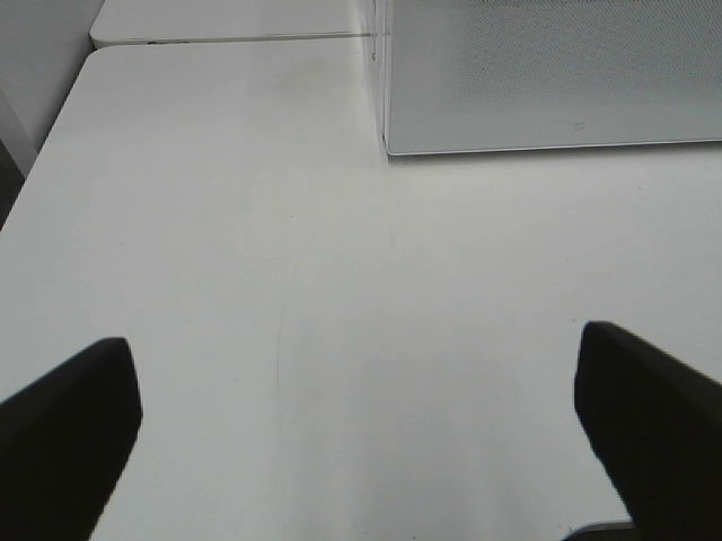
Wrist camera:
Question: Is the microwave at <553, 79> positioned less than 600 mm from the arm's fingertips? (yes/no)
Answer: yes

